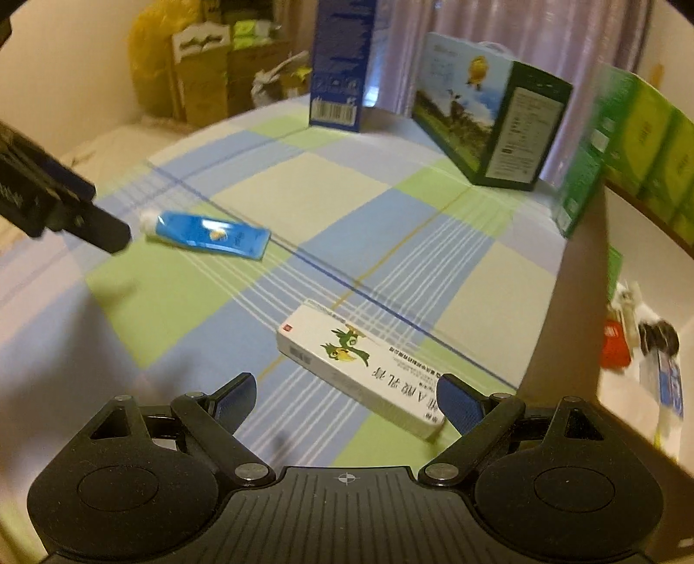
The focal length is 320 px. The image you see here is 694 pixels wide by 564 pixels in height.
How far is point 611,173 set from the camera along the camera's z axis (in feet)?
0.948

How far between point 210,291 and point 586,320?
0.930 feet

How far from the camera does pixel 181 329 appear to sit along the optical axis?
0.234m

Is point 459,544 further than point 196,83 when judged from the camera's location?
No

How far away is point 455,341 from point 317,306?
11.6 cm

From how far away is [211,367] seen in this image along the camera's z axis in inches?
8.54

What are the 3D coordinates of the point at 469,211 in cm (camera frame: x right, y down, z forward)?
(15.8, -11.6, 38.6)

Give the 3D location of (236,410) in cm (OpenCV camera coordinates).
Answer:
(-3.8, 3.8, 10.4)

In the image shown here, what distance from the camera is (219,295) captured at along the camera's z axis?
0.261m

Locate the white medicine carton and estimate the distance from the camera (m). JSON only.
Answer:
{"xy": [362, 368], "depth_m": 0.203}

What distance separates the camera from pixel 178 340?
0.745 feet

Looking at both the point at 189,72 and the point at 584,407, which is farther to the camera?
the point at 189,72

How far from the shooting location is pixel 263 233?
315 millimetres

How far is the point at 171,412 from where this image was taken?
3.15 inches

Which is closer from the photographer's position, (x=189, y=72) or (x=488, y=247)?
(x=488, y=247)

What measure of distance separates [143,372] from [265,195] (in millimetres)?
244

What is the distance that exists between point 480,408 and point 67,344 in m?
0.305

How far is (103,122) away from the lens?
1093mm
